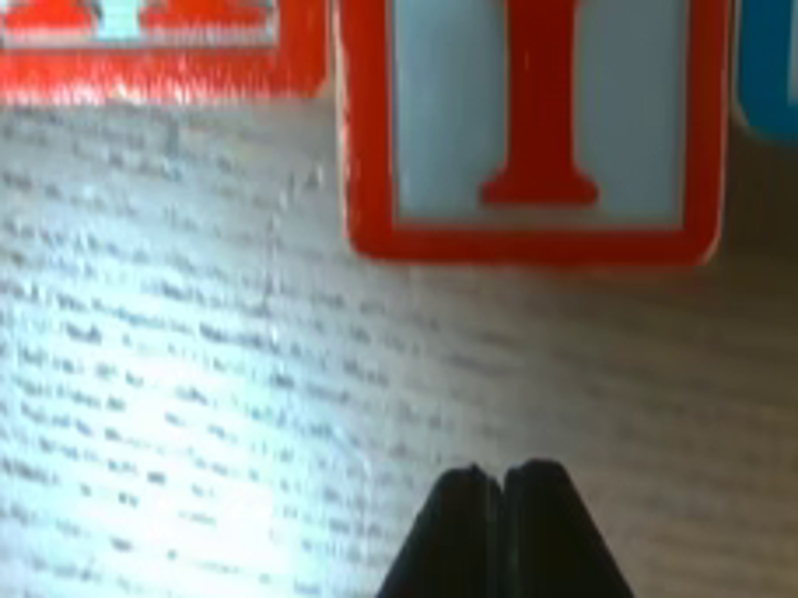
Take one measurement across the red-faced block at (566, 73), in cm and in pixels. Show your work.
True size ≈ 3.0 cm
Opposite edges: (341, 73), (726, 73)
Apparent size = 726 − 341 = 385 px
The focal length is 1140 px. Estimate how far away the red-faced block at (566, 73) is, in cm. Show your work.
Depth = focal length × true size ÷ apparent size = 1140 × 3.0 ÷ 385 = 8.9 cm
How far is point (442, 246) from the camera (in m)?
0.094
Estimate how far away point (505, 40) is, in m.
0.089
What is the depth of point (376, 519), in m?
0.128
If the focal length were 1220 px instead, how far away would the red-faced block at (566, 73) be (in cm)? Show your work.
Depth = focal length × true size ÷ apparent size = 1220 × 3.0 ÷ 385 = 9.5 cm
